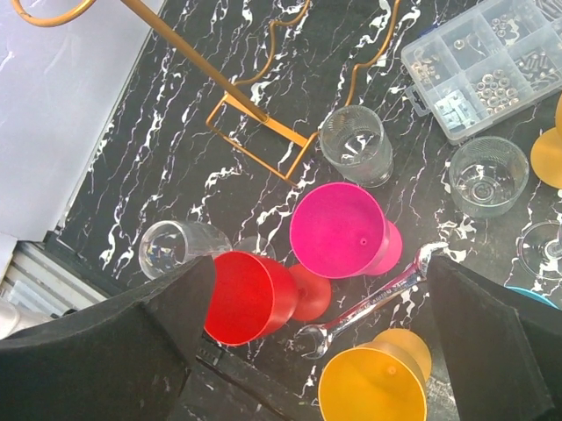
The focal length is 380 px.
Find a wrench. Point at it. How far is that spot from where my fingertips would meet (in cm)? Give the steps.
Where the fingertips would meet: pixel (319, 263), depth ≈ 14.9 cm
Wrench: pixel (325, 331), depth ≈ 47.9 cm
Forward = object depth - fingertip depth = 47.9 - 14.9 = 33.0 cm
Right of the fingertips ≈ 0.3 cm
Down from the fingertips ≈ 12.8 cm
Total distance = √(forward² + right² + down²) = √(33.0² + 0.3² + 12.8²) = 35.4 cm
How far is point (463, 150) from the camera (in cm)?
38.8
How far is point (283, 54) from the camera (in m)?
0.571
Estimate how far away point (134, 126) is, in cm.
64.1
